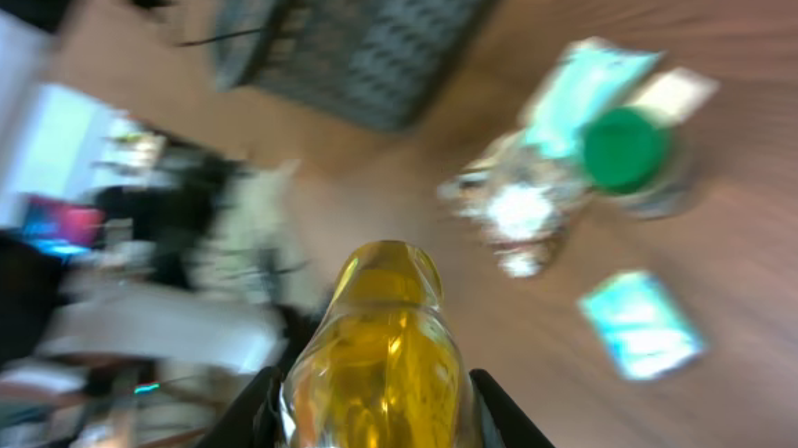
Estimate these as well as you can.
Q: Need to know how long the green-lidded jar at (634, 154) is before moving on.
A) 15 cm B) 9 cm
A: B)
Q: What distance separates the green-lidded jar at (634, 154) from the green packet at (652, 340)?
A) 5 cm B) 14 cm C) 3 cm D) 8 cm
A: B)
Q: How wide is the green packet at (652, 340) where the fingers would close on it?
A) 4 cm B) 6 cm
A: B)
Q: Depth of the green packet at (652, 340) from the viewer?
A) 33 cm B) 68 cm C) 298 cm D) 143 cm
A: A)
